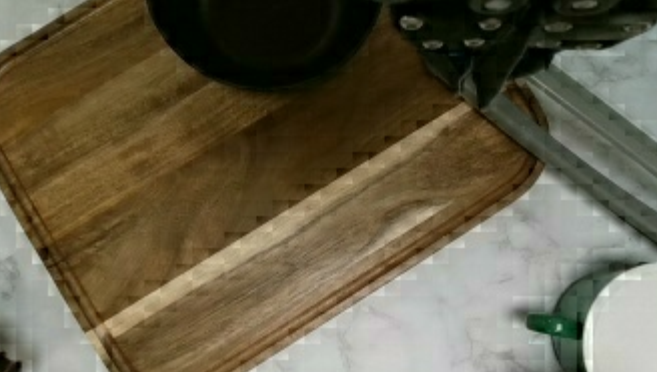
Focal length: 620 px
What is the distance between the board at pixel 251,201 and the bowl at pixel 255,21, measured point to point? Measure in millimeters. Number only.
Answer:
144
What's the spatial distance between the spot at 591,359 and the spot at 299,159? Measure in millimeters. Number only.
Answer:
255
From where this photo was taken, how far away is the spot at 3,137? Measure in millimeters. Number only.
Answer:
497
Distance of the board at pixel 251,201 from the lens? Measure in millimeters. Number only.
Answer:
488
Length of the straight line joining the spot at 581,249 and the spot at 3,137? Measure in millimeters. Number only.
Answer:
468
